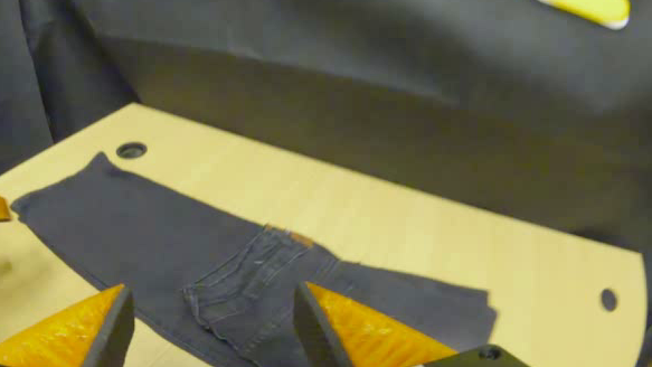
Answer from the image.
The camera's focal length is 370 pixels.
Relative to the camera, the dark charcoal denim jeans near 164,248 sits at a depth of thirty-eight centimetres.
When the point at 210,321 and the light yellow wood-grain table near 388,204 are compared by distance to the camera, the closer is the point at 210,321.
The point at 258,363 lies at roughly thirty centimetres from the camera.
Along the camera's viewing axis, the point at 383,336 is twelve centimetres out.
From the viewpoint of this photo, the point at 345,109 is fifty-three centimetres away.
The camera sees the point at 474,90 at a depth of forty-four centimetres.
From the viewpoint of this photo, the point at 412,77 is forty-six centimetres away.
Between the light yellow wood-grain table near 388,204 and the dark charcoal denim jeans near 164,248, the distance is thirty-five centimetres.
